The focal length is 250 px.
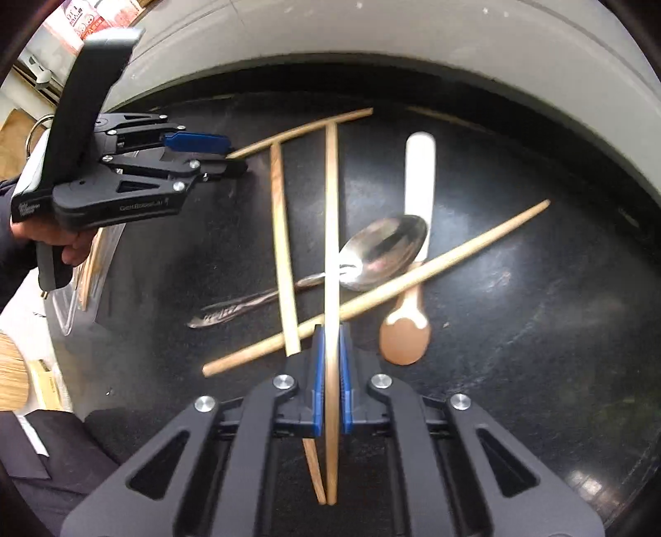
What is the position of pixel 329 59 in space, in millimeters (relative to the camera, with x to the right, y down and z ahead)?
(-2, -176, 156)

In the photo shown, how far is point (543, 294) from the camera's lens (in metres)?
0.11

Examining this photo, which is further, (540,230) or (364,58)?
(364,58)

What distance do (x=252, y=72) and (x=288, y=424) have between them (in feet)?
0.94

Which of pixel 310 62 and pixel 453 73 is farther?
pixel 310 62

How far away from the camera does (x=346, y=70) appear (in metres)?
0.16

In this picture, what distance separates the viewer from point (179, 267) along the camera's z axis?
176 millimetres

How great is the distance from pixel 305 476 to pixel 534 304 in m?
0.17

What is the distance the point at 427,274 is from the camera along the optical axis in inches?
4.90

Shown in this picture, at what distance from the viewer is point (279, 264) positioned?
0.14m

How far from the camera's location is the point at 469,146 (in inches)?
5.69

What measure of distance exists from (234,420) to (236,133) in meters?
0.23

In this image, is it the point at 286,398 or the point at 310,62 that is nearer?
the point at 286,398

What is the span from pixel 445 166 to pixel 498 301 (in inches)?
3.61

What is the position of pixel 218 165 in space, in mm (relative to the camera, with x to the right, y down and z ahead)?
(-82, -77, 159)

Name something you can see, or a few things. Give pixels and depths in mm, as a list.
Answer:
- black counter [537, 330]: 108 mm
- white handle [420, 172]: 137 mm

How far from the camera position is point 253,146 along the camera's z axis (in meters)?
0.18

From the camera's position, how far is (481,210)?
0.13m
